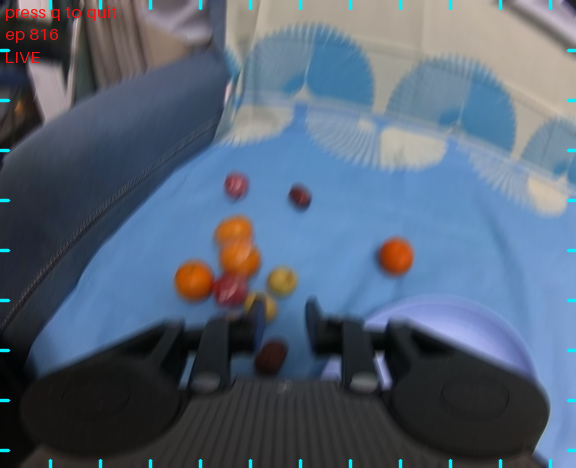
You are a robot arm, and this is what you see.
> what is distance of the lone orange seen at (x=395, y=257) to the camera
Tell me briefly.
24.9 cm.
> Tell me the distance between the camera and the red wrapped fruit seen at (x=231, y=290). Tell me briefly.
Around 22.8 cm.
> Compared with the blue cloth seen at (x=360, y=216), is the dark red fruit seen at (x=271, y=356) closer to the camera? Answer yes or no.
yes
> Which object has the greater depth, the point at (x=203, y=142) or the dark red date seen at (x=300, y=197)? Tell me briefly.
The point at (x=203, y=142) is further away.
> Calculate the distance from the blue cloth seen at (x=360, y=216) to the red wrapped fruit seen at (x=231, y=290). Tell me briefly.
Best guess: 17.8 cm.
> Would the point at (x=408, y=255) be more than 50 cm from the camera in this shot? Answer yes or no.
no
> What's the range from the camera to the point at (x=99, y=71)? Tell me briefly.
54.3 cm or so.
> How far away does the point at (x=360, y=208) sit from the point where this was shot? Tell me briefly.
The camera is 32.4 cm from the point at (x=360, y=208).
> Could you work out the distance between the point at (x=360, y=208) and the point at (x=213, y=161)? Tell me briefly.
Roughly 24.9 cm.
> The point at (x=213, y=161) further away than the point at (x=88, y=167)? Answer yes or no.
yes
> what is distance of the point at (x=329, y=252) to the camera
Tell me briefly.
Around 28.1 cm.
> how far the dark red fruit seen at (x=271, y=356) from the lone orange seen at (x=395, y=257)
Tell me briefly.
Around 15.1 cm.
